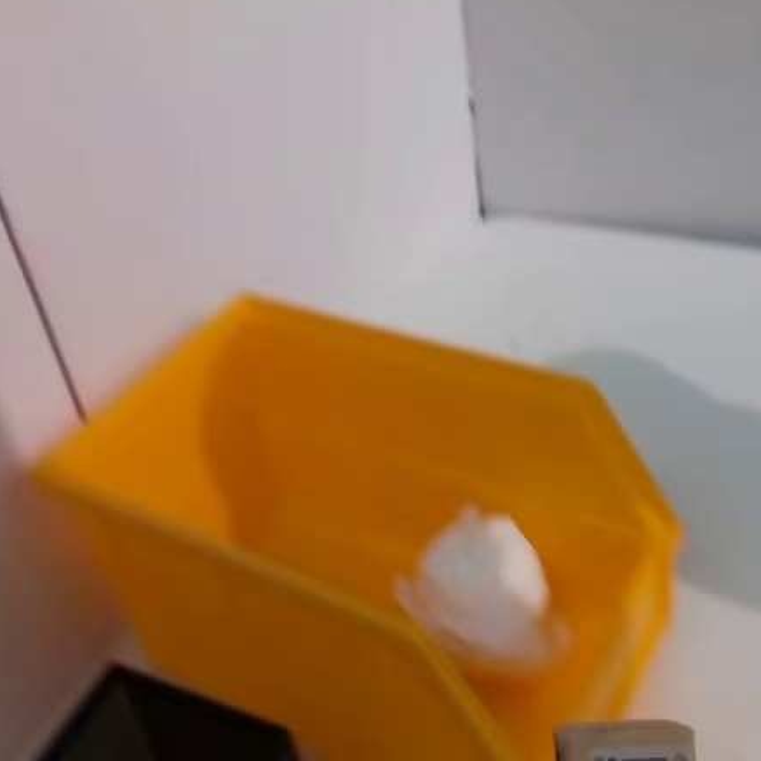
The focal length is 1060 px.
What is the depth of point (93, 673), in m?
0.493
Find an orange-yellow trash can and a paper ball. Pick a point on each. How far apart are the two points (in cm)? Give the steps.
Orange-yellow trash can: at (265, 519), depth: about 53.2 cm
Paper ball: at (481, 587), depth: about 42.5 cm
Difference across the image: about 9.8 cm
Depth difference = 53.2 - 42.5 = 10.7 cm
Distance = sqrt(difference across the image^2 + depth difference^2) = sqrt(9.8^2 + 10.7^2) = 14.5 cm
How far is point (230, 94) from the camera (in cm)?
51.1
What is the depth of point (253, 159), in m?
0.533
